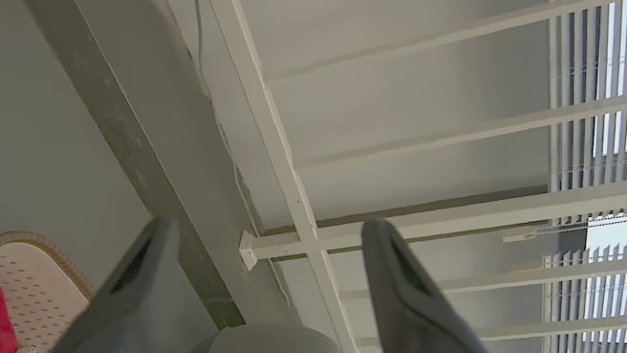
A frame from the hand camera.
The camera sees the point at (309,45) at a depth of 42.2 inches.
From where the picture was taken, the point at (191,96) is about 38.6 inches away.
The z-distance from the camera to the point at (530,157) is 44.7 inches.
Between the point at (158,23) and the point at (394,350), the one more in the foreground is the point at (394,350).
From where the picture was taken, the point at (583,73) is about 35.4 inches away.
The point at (433,228) has a depth from the camera of 40.5 inches.
